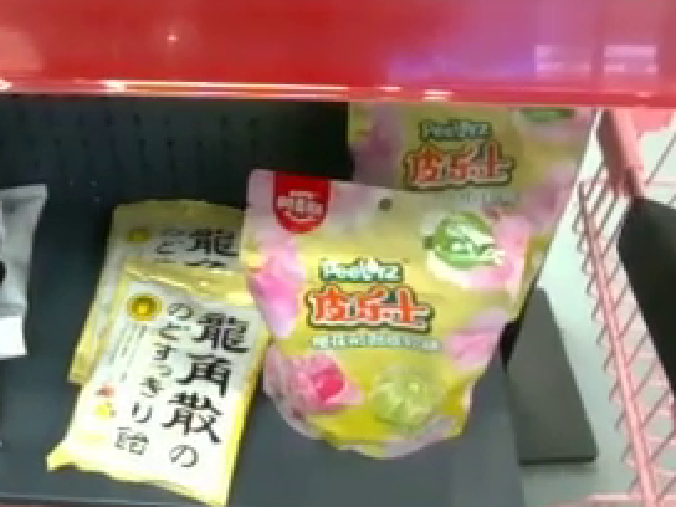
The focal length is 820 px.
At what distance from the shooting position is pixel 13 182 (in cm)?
70.2

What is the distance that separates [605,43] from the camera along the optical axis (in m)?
0.261

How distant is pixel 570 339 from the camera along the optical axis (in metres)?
1.239

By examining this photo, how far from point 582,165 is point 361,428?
9.73 inches

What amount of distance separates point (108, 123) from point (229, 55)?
0.437m

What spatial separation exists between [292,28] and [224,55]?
0.023 metres

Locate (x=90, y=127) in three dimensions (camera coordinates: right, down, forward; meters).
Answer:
(-0.208, -0.104, 0.660)

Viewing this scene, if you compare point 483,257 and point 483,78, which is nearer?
point 483,78

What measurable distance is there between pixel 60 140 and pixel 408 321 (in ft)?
1.136

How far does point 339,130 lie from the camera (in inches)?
26.22

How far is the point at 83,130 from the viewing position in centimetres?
66.2

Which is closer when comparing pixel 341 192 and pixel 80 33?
pixel 80 33

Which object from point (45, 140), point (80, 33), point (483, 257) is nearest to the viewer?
point (80, 33)

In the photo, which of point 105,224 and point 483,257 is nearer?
point 483,257

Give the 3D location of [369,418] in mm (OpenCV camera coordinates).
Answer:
(18, 113, 564)

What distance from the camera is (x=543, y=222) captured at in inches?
24.36

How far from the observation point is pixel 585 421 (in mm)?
1152

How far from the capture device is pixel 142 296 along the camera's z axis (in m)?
0.631

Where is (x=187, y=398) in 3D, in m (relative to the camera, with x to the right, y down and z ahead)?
(-0.111, 0.106, 0.584)

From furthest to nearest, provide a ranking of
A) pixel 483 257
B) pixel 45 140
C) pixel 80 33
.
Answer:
pixel 45 140 > pixel 483 257 > pixel 80 33

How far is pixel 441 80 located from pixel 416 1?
26 millimetres

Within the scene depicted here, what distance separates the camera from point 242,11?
0.250 meters

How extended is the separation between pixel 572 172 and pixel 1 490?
1.515 ft
